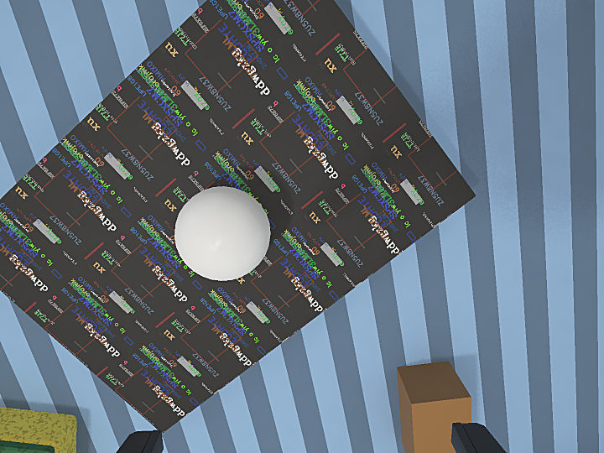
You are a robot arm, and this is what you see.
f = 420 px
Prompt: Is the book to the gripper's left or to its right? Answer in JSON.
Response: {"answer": "left"}

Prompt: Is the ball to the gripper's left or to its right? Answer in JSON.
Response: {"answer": "left"}

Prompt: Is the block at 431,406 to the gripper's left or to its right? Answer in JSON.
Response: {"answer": "right"}

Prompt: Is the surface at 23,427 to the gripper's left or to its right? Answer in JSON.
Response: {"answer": "left"}

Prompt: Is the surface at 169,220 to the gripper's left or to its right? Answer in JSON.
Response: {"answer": "left"}

